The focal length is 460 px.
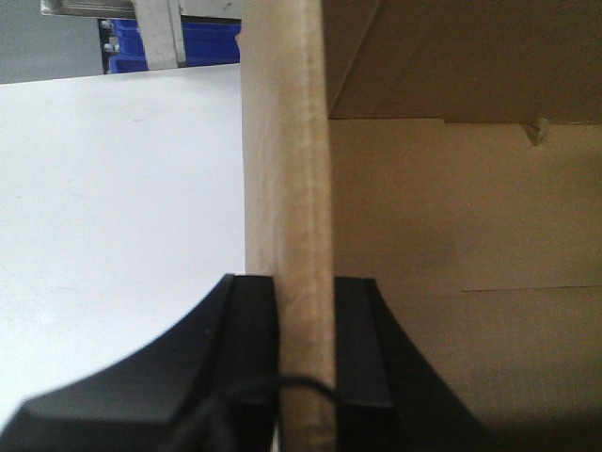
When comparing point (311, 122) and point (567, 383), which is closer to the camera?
point (311, 122)

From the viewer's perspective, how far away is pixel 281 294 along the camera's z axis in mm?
93

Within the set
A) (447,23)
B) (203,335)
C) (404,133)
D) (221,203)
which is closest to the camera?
(203,335)

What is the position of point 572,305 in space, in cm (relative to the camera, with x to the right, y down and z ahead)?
(20.7, 7.4, 34.4)

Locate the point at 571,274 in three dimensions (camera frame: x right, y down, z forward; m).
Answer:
(0.211, 0.052, 0.352)

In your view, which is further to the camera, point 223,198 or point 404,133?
point 223,198

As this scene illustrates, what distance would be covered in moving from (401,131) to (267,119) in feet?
0.886

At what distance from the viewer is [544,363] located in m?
0.331

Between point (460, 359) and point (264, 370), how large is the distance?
283 millimetres

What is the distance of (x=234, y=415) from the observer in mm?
70

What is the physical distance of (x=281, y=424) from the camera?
0.081 meters

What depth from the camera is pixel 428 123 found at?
37.7 cm

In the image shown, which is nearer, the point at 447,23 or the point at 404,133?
the point at 447,23

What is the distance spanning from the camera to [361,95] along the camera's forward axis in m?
0.329

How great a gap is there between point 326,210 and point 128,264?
0.480 m

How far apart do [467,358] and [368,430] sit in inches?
11.24

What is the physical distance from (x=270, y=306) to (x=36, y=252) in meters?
0.498

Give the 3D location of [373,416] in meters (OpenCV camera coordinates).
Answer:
(0.013, 0.032, 0.070)

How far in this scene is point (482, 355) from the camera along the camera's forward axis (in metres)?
0.325

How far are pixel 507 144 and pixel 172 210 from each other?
36.9 centimetres

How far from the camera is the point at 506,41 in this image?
27.8 cm

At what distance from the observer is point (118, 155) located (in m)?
0.588

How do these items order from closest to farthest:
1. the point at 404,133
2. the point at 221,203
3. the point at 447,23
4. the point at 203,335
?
the point at 203,335 → the point at 447,23 → the point at 404,133 → the point at 221,203
